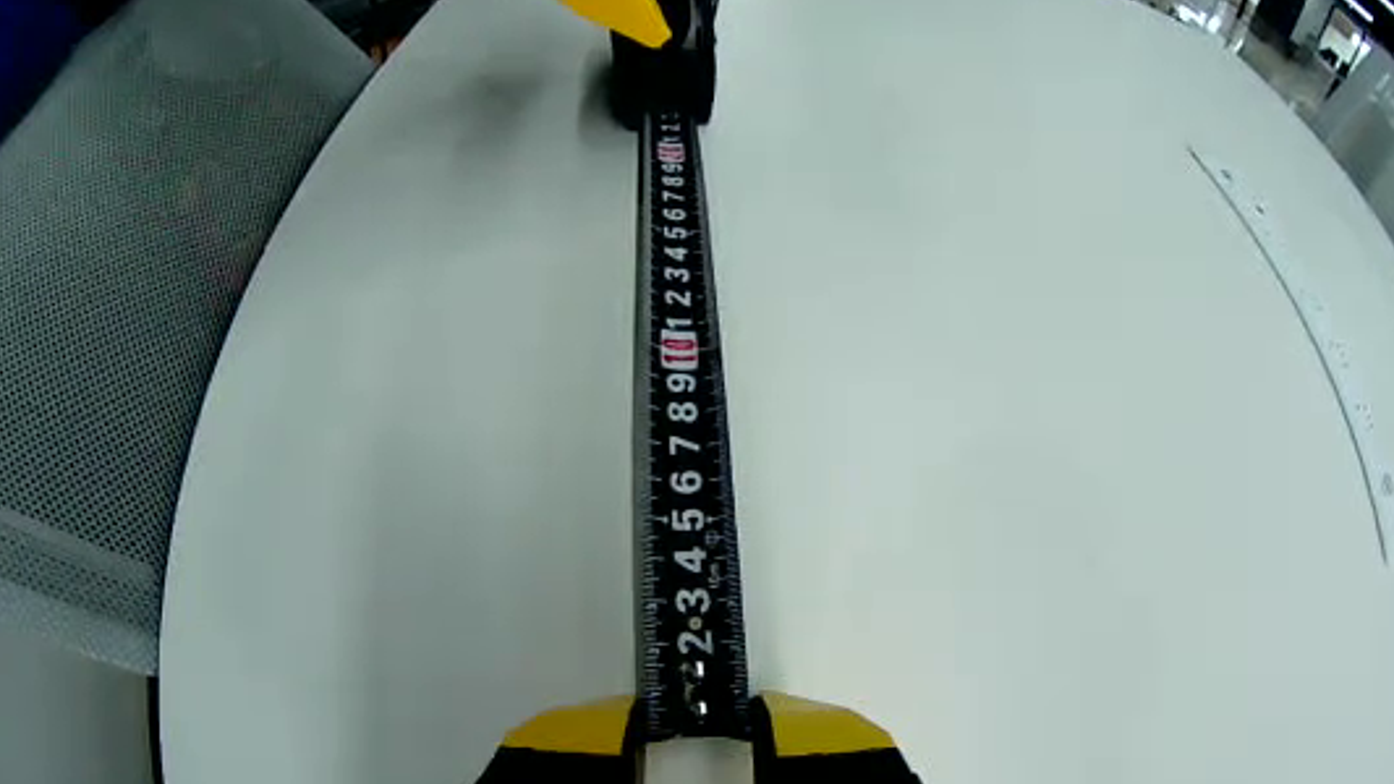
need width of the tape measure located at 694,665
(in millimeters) 23
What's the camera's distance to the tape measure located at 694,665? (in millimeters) 114
